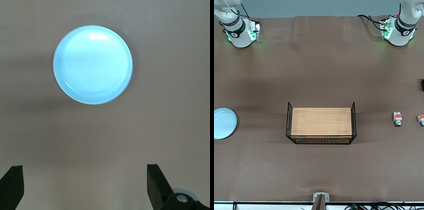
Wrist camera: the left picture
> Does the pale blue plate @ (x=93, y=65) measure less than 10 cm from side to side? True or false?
False
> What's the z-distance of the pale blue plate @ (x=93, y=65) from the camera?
Roughly 50.4 cm
